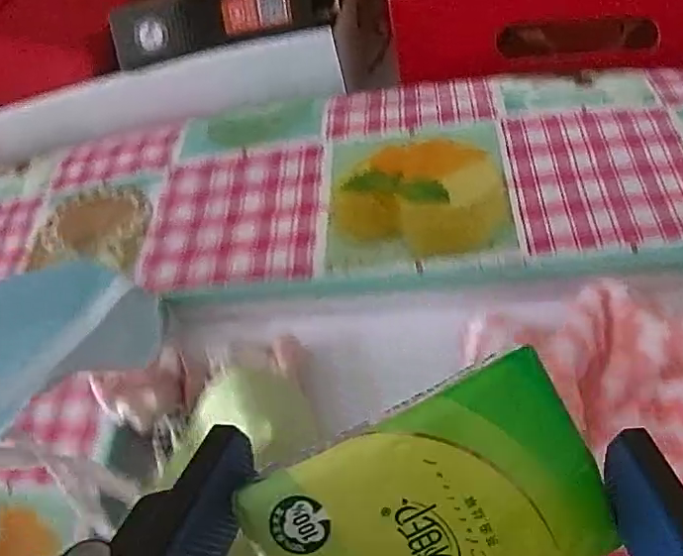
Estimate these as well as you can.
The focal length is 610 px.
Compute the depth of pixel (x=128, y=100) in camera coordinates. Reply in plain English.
It's 525 mm away.

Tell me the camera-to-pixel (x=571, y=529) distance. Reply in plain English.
The camera is 101 mm from pixel (x=571, y=529).

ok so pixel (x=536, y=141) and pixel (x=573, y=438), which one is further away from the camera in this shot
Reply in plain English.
Pixel (x=536, y=141) is more distant.

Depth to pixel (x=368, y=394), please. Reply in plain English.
Roughly 296 mm from the viewpoint.

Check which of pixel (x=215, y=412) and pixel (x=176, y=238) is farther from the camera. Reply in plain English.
The more distant is pixel (x=176, y=238).

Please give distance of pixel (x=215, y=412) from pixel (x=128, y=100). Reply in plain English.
Roughly 385 mm.

